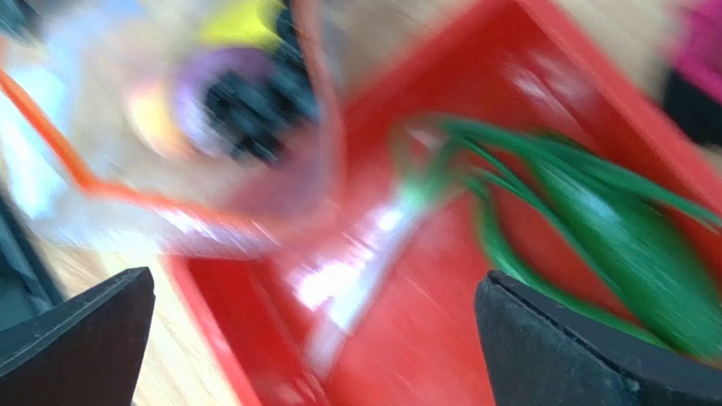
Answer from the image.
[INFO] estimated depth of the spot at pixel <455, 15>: 33 cm
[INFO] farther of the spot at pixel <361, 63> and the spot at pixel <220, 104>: the spot at pixel <361, 63>
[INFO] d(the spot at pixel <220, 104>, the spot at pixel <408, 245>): 16 cm
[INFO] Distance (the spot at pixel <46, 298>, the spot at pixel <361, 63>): 36 cm
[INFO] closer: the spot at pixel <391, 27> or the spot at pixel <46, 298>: the spot at pixel <391, 27>
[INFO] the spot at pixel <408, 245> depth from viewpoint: 40 cm
